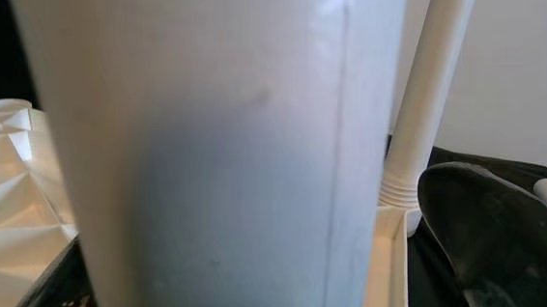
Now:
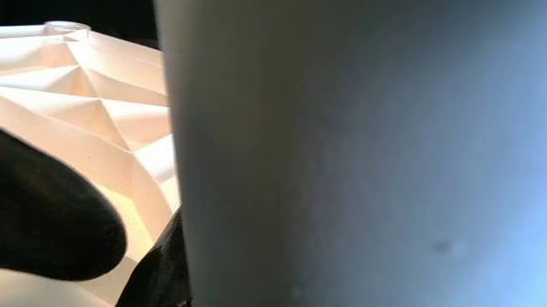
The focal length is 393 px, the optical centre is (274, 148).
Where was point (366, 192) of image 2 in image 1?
out of view
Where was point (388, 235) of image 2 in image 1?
out of view
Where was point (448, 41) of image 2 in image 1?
out of view
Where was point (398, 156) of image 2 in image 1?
out of view
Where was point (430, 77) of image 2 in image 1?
out of view
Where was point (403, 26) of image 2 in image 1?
out of view
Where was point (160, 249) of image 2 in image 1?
on the gripper
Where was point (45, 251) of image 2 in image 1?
out of view
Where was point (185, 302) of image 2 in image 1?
on the gripper
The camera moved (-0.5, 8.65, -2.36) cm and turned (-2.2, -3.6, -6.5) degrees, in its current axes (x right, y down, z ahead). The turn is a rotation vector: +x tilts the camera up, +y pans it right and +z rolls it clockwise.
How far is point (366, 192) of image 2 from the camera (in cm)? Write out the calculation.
Same point in image 1: out of view, so can't triangulate
Depth by eye ≈ 5.4 cm
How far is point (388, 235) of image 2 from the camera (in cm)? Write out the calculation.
Same point in image 1: out of view, so can't triangulate
Depth by eye ≈ 5.5 cm
